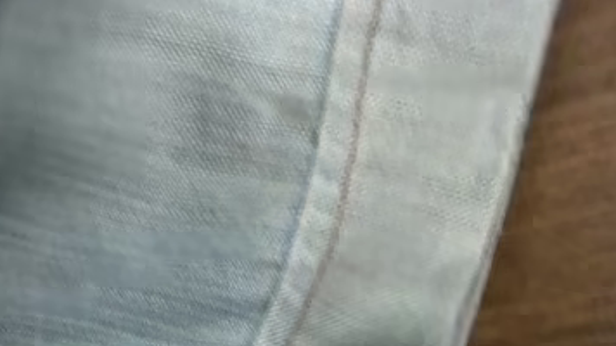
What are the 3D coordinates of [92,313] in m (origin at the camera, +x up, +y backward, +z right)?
(-0.030, -0.122, -0.045)

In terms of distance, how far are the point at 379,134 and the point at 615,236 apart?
4.3 centimetres

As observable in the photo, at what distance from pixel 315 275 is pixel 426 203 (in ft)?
0.082

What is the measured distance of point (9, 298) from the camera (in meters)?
0.128

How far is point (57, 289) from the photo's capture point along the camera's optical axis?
0.406 ft

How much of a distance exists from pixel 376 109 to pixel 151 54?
0.143 ft

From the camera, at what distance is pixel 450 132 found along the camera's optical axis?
94mm

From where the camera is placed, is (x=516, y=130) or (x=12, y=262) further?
(x=12, y=262)

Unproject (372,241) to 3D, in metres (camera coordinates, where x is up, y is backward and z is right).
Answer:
(-0.012, -0.100, 0.012)

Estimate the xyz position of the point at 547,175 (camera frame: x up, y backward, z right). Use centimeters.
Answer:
(0.0, -9.1, 4.0)

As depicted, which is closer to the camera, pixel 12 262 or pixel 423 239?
pixel 423 239

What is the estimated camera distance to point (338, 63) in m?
0.098

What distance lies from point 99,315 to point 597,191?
0.332 ft

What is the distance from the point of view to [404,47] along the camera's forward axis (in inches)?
3.70

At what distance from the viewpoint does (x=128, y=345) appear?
0.120 meters

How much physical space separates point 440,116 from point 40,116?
79mm

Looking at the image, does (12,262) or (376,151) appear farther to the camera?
(12,262)

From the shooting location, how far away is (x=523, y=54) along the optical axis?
0.089 metres

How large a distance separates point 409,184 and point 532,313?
0.105ft

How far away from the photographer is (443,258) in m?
0.097

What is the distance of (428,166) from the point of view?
95 millimetres
